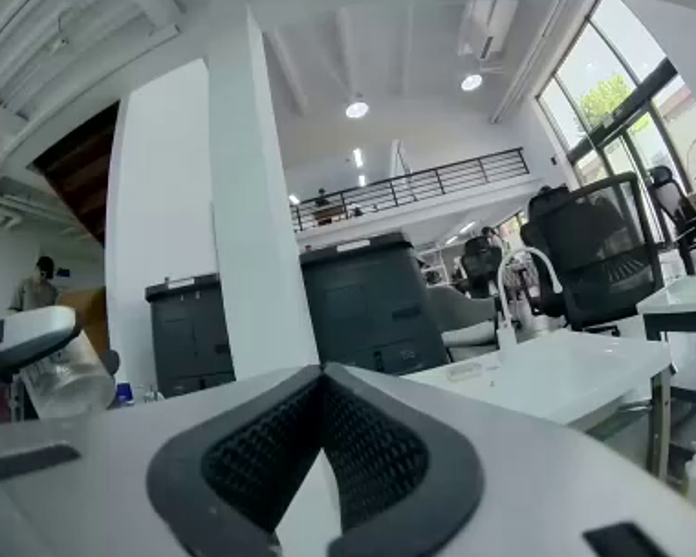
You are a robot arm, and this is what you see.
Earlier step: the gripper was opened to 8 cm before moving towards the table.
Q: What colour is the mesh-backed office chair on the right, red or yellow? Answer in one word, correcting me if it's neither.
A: Black
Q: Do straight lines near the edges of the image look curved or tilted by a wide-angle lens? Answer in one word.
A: Yes
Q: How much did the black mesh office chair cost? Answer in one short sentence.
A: I can't tell the chair's price from the photo.
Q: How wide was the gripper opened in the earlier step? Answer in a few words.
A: 8 cm
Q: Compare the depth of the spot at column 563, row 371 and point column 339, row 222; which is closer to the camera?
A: The spot at column 563, row 371
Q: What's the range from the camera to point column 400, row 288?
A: 1.07 meters
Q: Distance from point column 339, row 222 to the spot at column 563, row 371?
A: 5.75 meters
